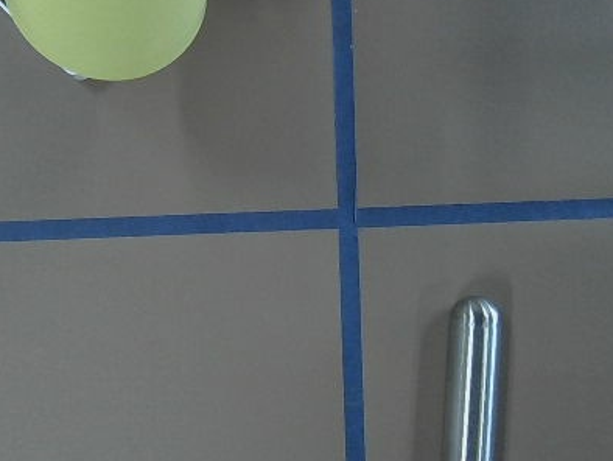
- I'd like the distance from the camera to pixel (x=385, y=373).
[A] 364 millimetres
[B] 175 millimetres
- A
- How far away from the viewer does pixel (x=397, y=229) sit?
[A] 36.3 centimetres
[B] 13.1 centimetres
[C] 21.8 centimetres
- A
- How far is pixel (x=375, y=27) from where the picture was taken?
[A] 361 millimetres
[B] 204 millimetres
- A
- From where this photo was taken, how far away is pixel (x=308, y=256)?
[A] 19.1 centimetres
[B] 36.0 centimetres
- B
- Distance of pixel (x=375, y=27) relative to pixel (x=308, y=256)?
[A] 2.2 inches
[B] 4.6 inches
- B
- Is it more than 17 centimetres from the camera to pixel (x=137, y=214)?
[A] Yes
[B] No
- A
